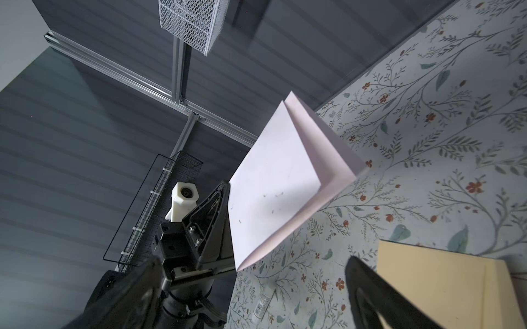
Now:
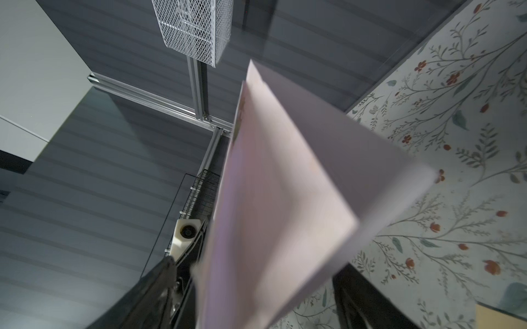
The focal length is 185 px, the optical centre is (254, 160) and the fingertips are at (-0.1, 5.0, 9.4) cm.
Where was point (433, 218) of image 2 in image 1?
[362, 192]
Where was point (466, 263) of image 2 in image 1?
[377, 218]
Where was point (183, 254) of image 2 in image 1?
[196, 207]
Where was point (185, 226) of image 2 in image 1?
[183, 188]
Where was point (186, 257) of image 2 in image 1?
[201, 209]
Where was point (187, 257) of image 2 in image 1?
[202, 208]
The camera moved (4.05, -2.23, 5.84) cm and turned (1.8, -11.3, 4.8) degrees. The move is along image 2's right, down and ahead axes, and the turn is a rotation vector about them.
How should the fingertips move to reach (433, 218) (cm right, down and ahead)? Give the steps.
Same point in image 1: (362, 192)
Lens distortion: small
Without the rotation = (362, 192) rotated by (-1.8, 11.3, -4.8) degrees = (422, 191)
Disparity in y = 191 - 218 = -27 px
Pixels from centre = 191 - 160 = 31 px
Depth = (focal length × move down - pixels from centre × move ahead) / disparity = (185 × (-2.23) - 31 × 5.84) / (-27) = (-412.55 - 181.04) / (-27) = -593.59 / (-27) = 22.0 cm
Right of the camera ≈ 21.4 cm
Down from the camera ≈ 6.6 cm
From the fingertips = (right, down, depth) - fingertips = (21.4, 6.6, 22.0) - (-0.1, 5.0, 9.4) = (21.5, 1.6, 12.6) cm
Is that point where the fingertips would close? no
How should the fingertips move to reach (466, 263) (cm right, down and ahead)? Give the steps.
Same point in image 1: (377, 218)
Lens distortion: small
Without the rotation = (377, 218) rotated by (-1.8, 11.3, -4.8) degrees = (446, 221)
Disparity in y = 221 - 263 = -42 px
Pixels from centre = 221 - 160 = 61 px
Depth = (focal length × move down - pixels from centre × move ahead) / disparity = (185 × (-2.23) - 61 × 5.84) / (-42) = (-412.55 - 356.24) / (-42) = -768.79 / (-42) = 18.3 cm
Right of the camera ≈ 21.1 cm
Down from the camera ≈ 9.6 cm
From the fingertips = (right, down, depth) - fingertips = (21.1, 9.6, 18.3) - (-0.1, 5.0, 9.4) = (21.2, 4.6, 8.9) cm
Is that point where the fingertips would close? no
